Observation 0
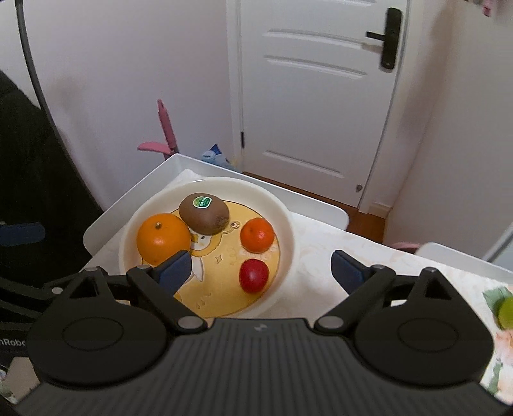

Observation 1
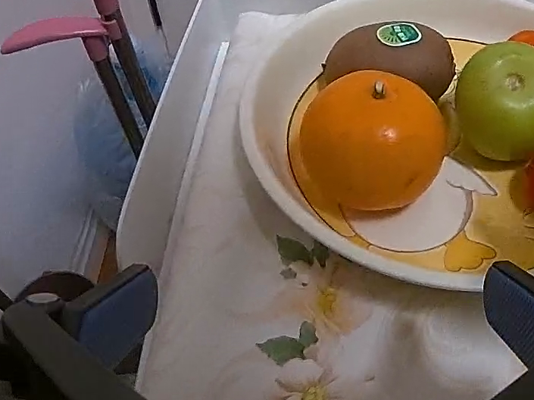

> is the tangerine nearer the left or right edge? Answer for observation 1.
right
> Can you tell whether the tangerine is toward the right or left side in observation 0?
left
